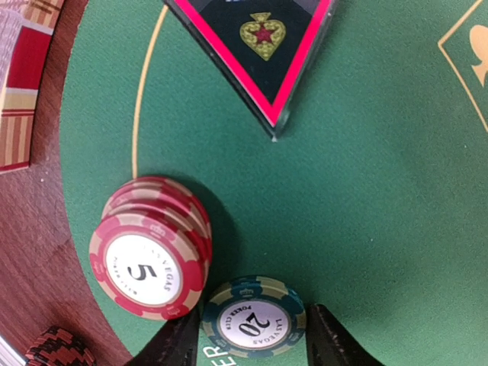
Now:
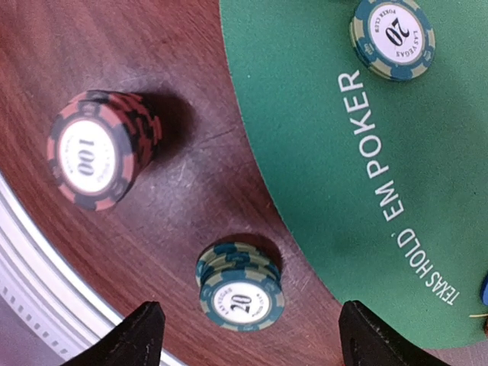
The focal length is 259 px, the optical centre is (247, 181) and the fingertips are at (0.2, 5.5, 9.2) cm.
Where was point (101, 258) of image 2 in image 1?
out of view
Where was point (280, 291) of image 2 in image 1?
out of view
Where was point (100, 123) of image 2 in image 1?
out of view
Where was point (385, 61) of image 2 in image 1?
[240, 349]
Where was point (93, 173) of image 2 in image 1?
out of view
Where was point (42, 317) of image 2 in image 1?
out of view
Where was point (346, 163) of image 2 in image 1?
out of view
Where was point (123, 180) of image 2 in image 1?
out of view
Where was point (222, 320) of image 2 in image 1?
out of view
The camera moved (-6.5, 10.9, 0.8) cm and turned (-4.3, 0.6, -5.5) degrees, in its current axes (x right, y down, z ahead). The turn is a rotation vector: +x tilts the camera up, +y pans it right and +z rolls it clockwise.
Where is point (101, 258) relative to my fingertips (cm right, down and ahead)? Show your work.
Same point in image 1: out of view, so can't triangulate
Depth ≈ 12.9 cm
Right of the camera ≈ -8.5 cm
Down from the camera ≈ 4.5 cm
Offset = (right, down, depth) − fingertips = (-8.5, 4.5, 12.9) − (0.2, 5.5, 9.2) = (-8.7, -1.0, 3.7) cm
Between the fingers? no
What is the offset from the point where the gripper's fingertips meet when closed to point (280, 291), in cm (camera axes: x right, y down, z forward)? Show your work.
Same point in image 1: out of view, so can't triangulate
Depth ≈ 10.7 cm
Right of the camera ≈ 1.4 cm
Down from the camera ≈ 4.9 cm
Offset = (right, down, depth) − fingertips = (1.4, 4.9, 10.7) − (0.2, 5.5, 9.2) = (1.2, -0.6, 1.5) cm
Between the fingers? no
